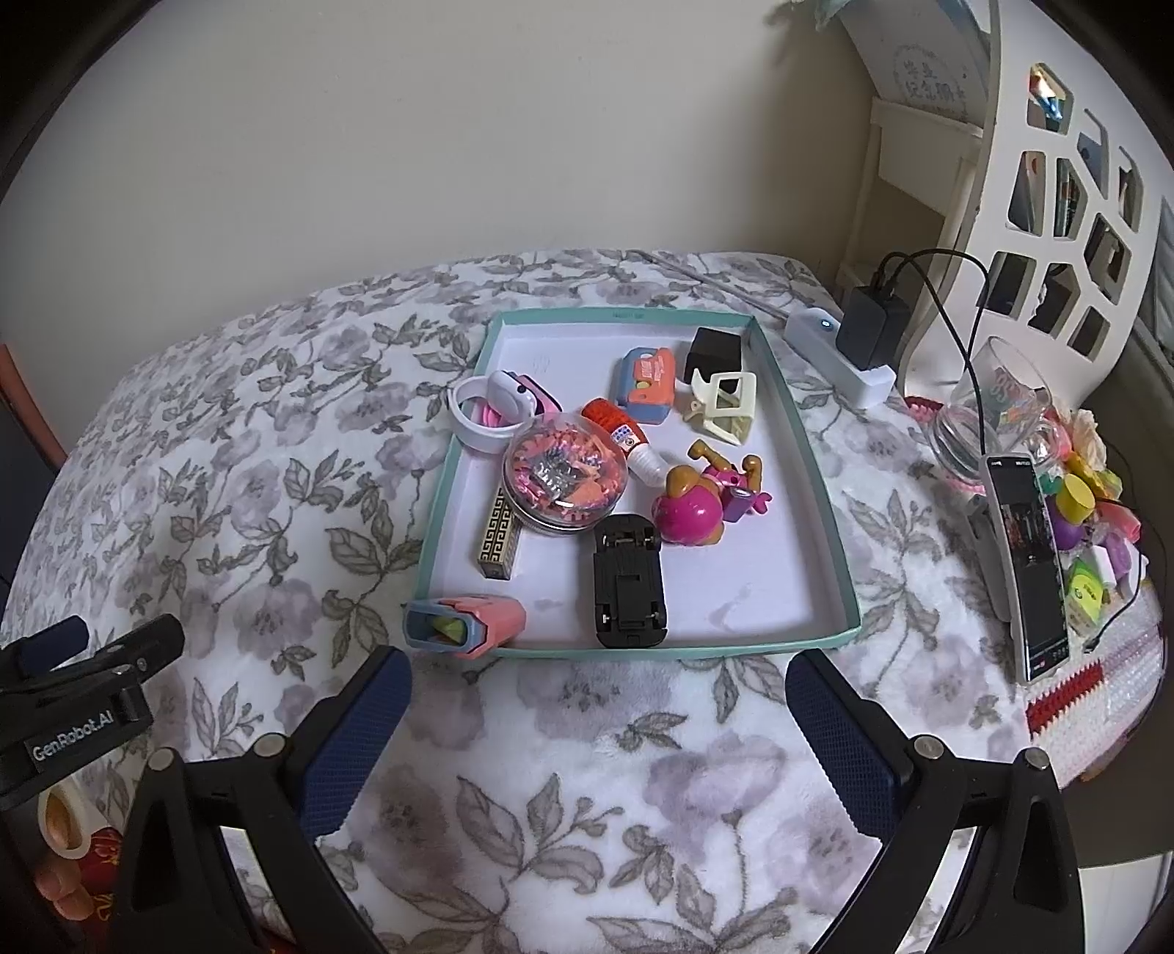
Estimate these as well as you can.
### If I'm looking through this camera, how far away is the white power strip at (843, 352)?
~32.8 centimeters

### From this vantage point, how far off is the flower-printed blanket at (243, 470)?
~31.4 centimeters

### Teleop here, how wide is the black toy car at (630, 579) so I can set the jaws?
~3.4 centimeters

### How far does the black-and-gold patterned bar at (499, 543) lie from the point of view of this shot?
~24.0 centimeters

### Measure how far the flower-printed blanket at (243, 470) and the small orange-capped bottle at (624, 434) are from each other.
~33.5 centimeters

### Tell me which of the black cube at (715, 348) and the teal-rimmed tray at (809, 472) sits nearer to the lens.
the teal-rimmed tray

